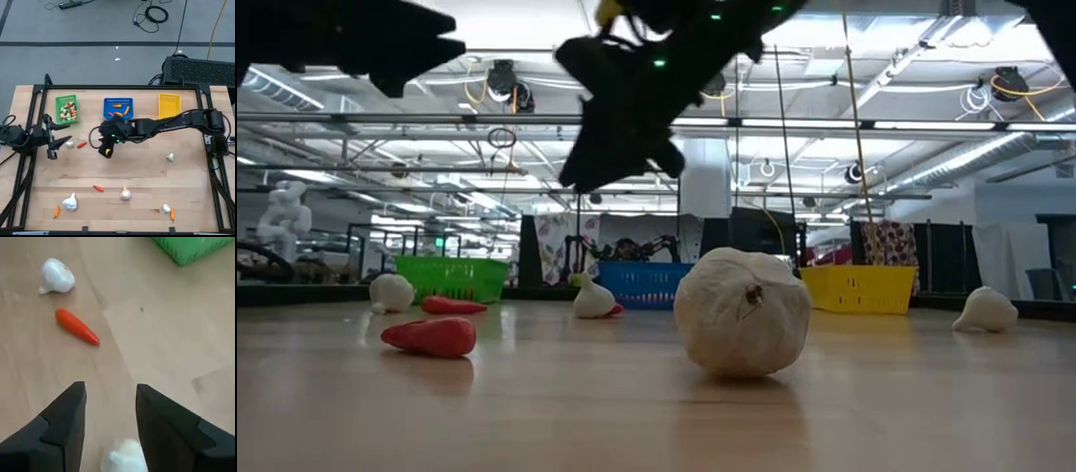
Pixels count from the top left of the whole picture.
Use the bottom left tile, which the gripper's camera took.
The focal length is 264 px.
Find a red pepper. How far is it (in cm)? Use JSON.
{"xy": [77, 326], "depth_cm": 25.1}
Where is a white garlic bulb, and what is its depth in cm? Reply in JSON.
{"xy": [56, 276], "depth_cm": 26.0}
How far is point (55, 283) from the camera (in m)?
0.26
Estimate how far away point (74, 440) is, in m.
0.07
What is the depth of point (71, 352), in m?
0.25
